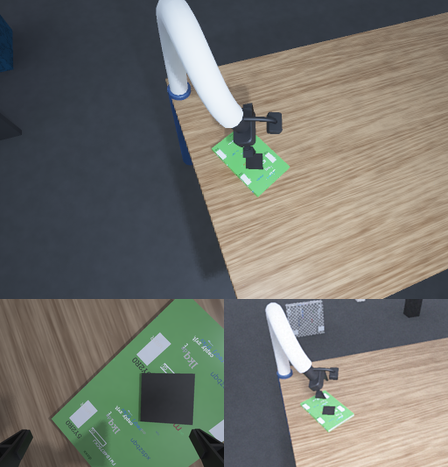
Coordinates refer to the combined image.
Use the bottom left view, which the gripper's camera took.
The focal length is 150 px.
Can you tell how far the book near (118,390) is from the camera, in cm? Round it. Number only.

19

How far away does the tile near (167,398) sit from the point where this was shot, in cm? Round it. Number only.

18

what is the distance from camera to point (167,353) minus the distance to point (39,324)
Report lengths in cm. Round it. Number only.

-4

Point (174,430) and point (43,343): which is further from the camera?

point (43,343)

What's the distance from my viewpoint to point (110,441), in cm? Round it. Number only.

19

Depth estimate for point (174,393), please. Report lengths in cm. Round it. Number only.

17

